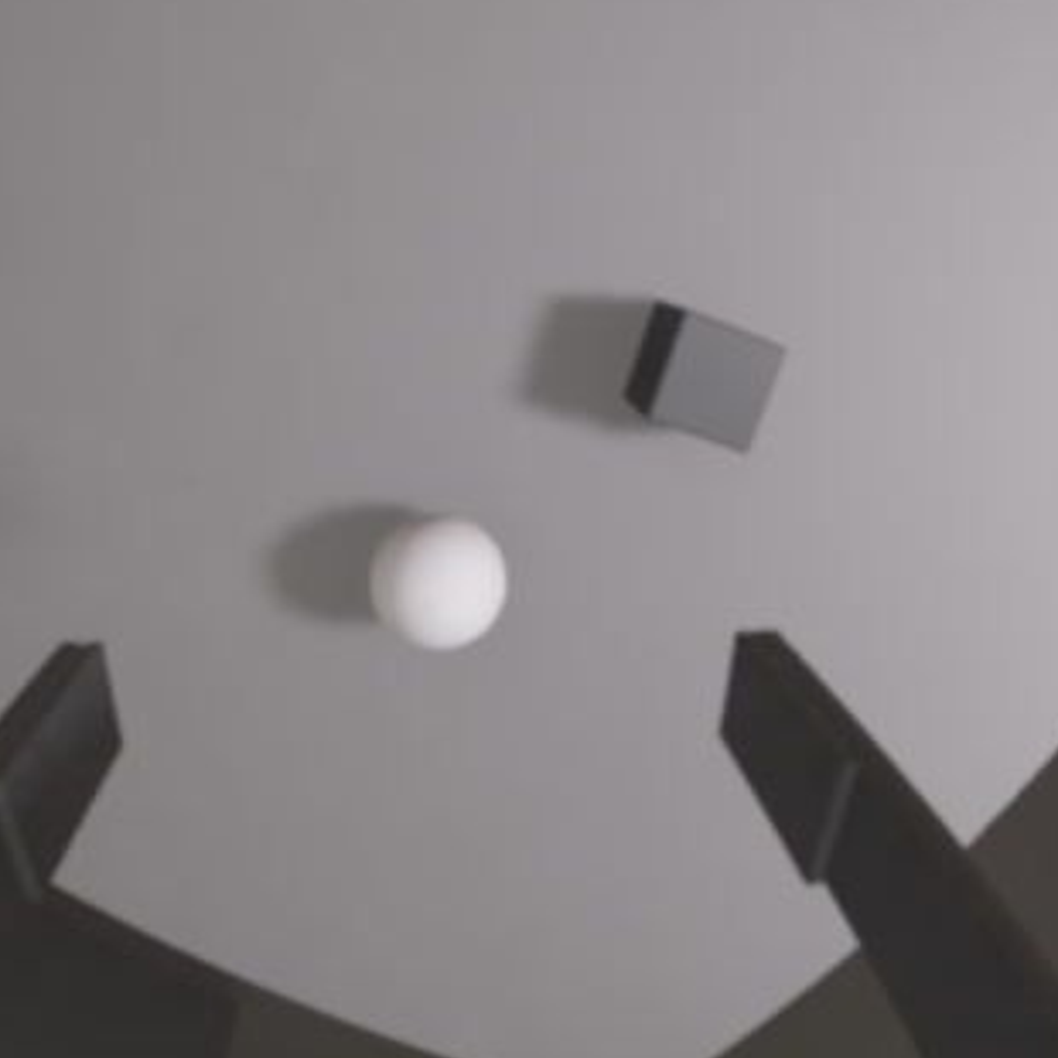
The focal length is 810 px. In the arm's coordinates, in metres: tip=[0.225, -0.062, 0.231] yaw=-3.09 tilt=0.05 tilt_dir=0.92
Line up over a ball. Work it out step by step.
Ball: at (438, 581)
Spot straight below the gripper: (432, 435)
Offset right in the image ≈ 0.001 m
Offset up in the image ≈ -0.030 m
Image right, in the arm's axes = (cos(yaw), sin(yaw)) = (cos(-3.09), sin(-3.09)) = (-0.999, -0.052)
Image up, in the arm's axes = (-sin(yaw), cos(yaw)) = (0.052, -0.999)
Move = offset right * image right + offset up * image up = 0.001 * (-0.999, -0.052) + (-0.030) * (0.052, -0.999) = (-0.003, 0.030) m
Goal = tip + move = (0.225, -0.062) + (-0.003, 0.030) = (0.222, -0.032) m
Length of the move = sqrt((-0.003)^2 + 0.030^2) = 0.030 m
Lined up before the move (within 0.02 m)? 0.030 >= 0.02, so no
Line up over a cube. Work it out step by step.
Cube: at (701, 377)
Spot straight below the gripper: (432, 435)
Offset right in the image ≈ 0.070 m
Offset up in the image ≈ 0.025 m
Image right, in the arm's axes = (cos(yaw), sin(yaw)) = (cos(-3.09), sin(-3.09)) = (-0.999, -0.052)
Image up, in the arm's axes = (-sin(yaw), cos(yaw)) = (0.052, -0.999)
Move = offset right * image right + offset up * image up = 0.070 * (-0.999, -0.052) + 0.025 * (0.052, -0.999) = (-0.069, -0.029) m
Goal = tip + move = (0.225, -0.062) + (-0.069, -0.029) = (0.156, -0.091) m
Length of the move = sqrt((-0.069)^2 + (-0.029)^2) = 0.075 m
Lined up before the move (within 0.02 m)? 0.075 >= 0.02, so no
